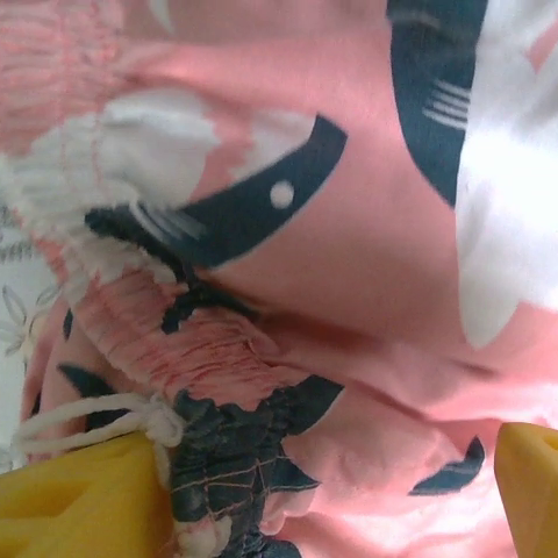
Tell me whether the smocked waistband at (176, 338) is left or right of the end effector.
left
Give me the in-plane correction for aiming the gripper at the white drawstring at (162, 421). A rough figure will do. Write numbers in words.
three centimetres left, then one centimetre up
Compute the up-down displacement of the smocked waistband at (176, 338) from the gripper's pointing axis in the tool frame. A rough figure will do. Write numbers in words.
two centimetres up
